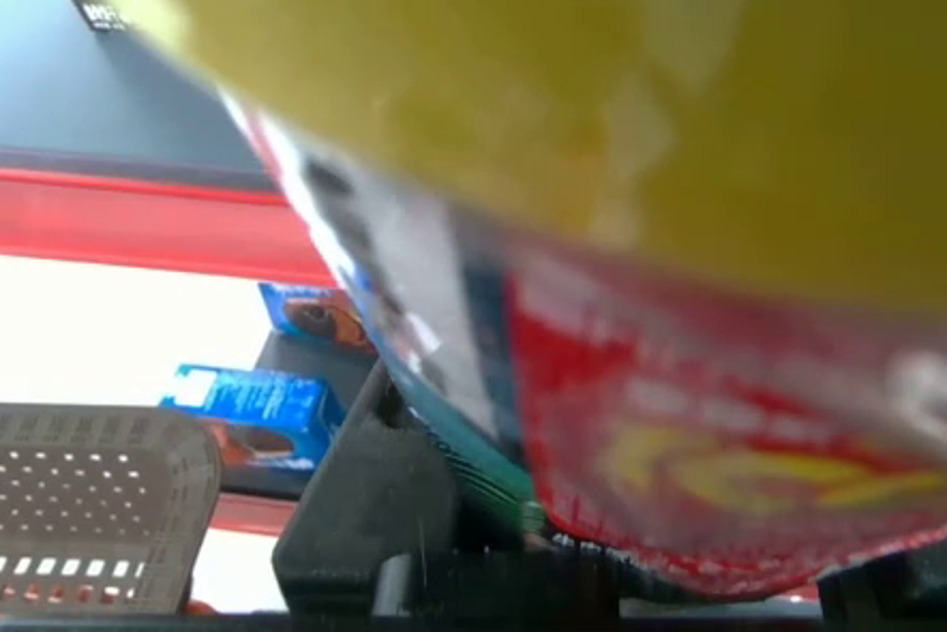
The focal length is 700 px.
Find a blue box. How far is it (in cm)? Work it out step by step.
Pixel: (268, 410)
Edge pixels: (247, 465), (254, 371)
Apparent span = sqrt((254 - 247)**2 + (465 - 371)**2) = 94 px
True span ~ 7.4 cm
Depth = focal length * true span / apparent span = 700 * 7.4 / 94 = 55.1 cm
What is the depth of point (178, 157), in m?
0.281
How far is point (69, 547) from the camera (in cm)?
29.1
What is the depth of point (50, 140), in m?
0.284
